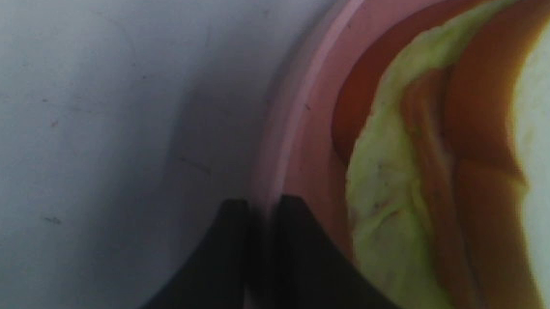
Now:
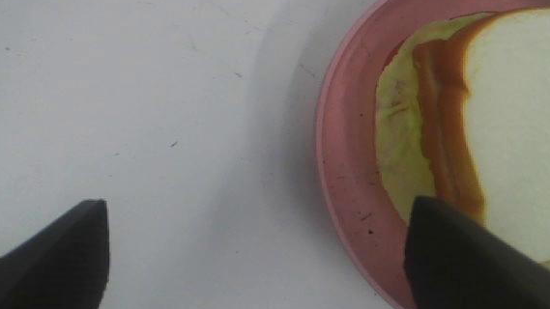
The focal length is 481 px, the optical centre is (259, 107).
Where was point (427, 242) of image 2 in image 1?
on the gripper
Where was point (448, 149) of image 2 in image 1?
[493, 279]
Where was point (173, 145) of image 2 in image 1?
out of view
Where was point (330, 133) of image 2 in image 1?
hidden
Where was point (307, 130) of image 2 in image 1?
hidden
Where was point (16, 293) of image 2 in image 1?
on the gripper
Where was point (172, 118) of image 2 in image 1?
out of view
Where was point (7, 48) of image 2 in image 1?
out of view
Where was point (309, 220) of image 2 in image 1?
out of view
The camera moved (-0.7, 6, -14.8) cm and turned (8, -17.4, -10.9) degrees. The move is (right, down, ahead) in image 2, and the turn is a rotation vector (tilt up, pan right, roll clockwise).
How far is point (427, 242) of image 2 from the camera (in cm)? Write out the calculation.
Match in image 1: it moves with the camera, so can't triangulate
Depth by eye ≈ 11.0 cm
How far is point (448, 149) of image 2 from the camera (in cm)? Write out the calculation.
Match in image 1: (493, 279)
Lens distortion: small
With the camera's turn undone = (493, 279) rotated by (-8, 17.4, 10.9) degrees = (682, 484)
Disparity in y = 484 − 149 = 335 px
Pixels from centre = 484 − 107 = 377 px
Depth = (focal length × move down − pixels from centre × move ahead) ÷ disparity = (481 × 6 − 377 × (-14.8)) ÷ 335 = (2886 − (-5579.6)) ÷ 335 = 8465.6 ÷ 335 = 25.3 cm
